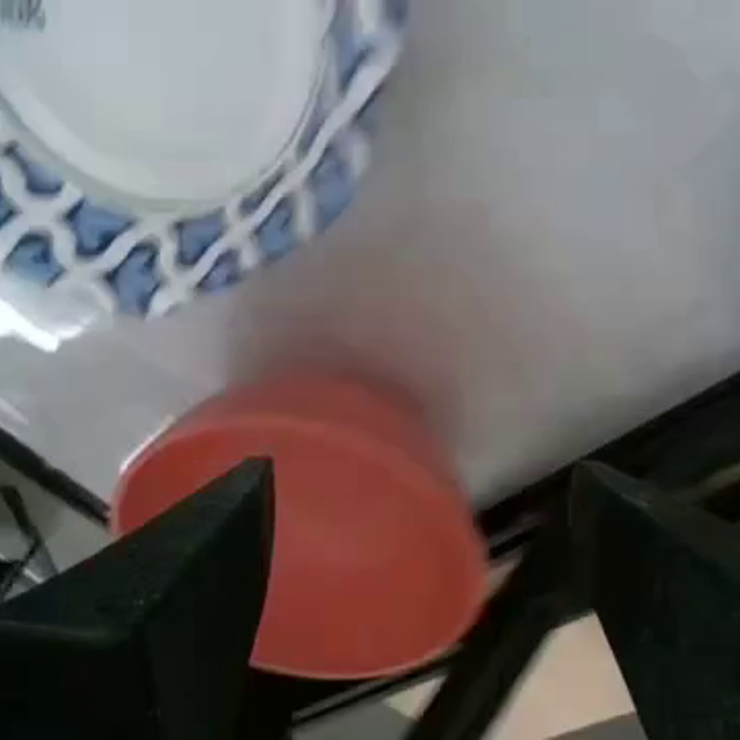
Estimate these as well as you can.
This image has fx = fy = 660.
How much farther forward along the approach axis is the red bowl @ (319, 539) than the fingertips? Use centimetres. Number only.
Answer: 22.8
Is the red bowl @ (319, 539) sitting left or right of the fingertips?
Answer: left
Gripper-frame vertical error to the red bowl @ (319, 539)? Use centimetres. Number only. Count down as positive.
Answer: 16.9
